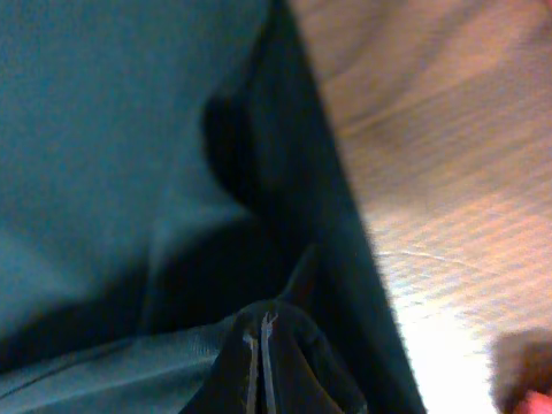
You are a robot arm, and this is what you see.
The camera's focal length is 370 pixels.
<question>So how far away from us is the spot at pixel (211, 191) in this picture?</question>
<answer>15.5 cm</answer>
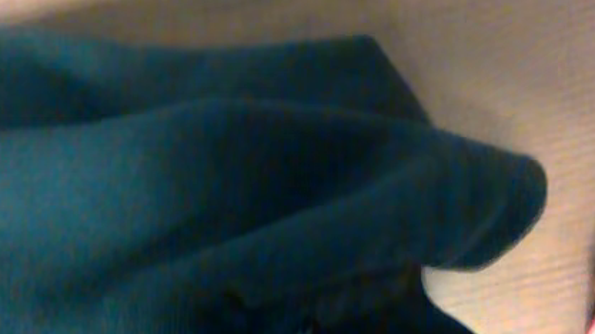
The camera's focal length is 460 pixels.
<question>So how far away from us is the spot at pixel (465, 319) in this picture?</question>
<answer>19.7 cm</answer>
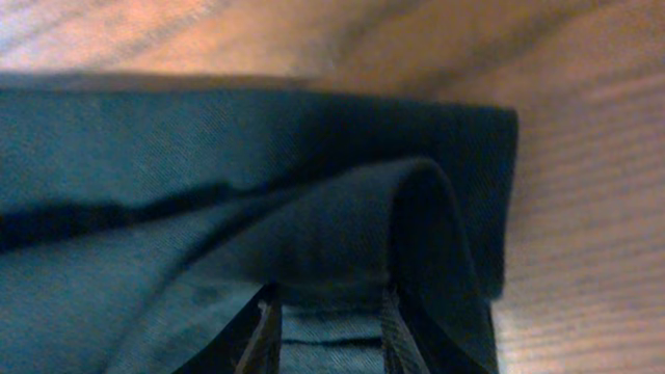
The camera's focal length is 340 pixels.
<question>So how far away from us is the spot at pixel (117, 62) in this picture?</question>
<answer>10.9 cm</answer>
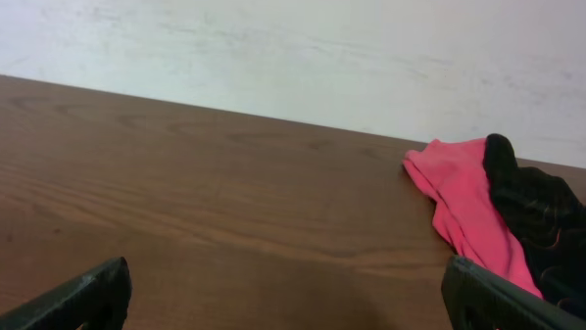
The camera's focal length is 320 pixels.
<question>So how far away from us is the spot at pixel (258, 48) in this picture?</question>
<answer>55.4 cm</answer>
